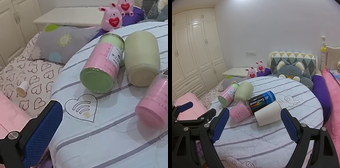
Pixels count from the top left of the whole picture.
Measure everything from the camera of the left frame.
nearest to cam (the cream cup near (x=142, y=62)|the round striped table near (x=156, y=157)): the round striped table
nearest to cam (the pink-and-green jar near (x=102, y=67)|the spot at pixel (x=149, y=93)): the spot at pixel (x=149, y=93)
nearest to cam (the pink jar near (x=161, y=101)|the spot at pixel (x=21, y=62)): the pink jar near (x=161, y=101)
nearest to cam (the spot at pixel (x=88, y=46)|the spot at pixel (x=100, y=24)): the spot at pixel (x=88, y=46)
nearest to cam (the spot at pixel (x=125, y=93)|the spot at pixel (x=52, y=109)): the spot at pixel (x=52, y=109)
